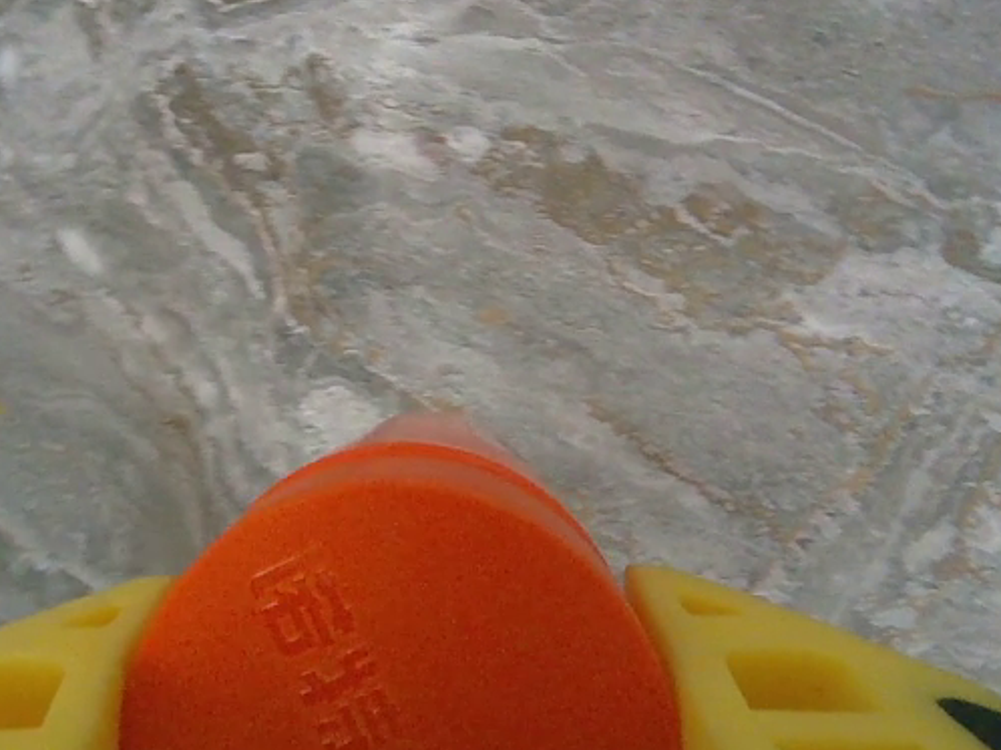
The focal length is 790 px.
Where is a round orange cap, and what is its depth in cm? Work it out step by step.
Pixel: (405, 630)
Edges: (151, 620), (636, 620)
Apparent size = 636 - 151 = 485 px
True size ~ 4.6 cm
Depth = focal length * true size / apparent size = 790 * 4.6 / 485 = 7.5 cm
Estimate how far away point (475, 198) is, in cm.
29.0
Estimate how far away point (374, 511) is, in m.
0.073
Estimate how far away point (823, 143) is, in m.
0.247
